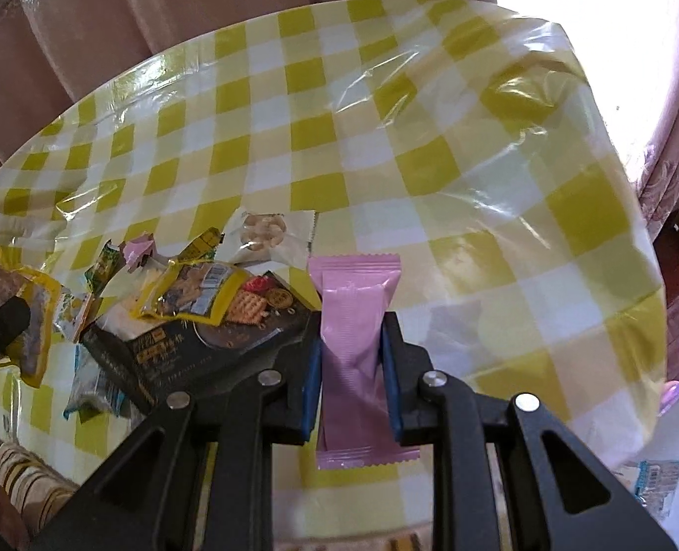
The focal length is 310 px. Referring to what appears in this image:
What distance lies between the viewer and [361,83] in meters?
0.350

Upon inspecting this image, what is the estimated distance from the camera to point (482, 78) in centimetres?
21.5

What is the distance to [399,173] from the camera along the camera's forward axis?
0.294 meters

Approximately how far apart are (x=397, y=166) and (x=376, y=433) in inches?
10.46

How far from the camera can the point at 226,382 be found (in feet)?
0.565

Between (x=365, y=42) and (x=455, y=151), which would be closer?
(x=455, y=151)

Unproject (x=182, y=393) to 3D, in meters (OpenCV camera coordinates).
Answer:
(-0.044, 0.034, 0.073)

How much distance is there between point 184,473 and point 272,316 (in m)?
0.151

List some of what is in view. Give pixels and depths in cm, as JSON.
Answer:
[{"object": "yellow pouch", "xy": [196, 295], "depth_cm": 20.7}, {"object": "black biscuit box", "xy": [191, 342], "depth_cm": 17.9}]

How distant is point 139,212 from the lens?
35.7 cm

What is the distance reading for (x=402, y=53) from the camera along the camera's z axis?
0.313m

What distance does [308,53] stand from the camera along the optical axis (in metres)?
0.373

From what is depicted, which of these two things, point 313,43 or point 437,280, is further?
point 313,43

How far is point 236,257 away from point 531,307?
0.779 feet

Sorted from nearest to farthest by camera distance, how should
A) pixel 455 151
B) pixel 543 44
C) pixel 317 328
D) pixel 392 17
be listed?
pixel 317 328 < pixel 543 44 < pixel 455 151 < pixel 392 17

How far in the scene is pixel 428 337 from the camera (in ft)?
0.643

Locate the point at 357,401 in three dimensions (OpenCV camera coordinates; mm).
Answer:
(6, 45, 102)

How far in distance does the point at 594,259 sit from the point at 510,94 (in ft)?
0.515
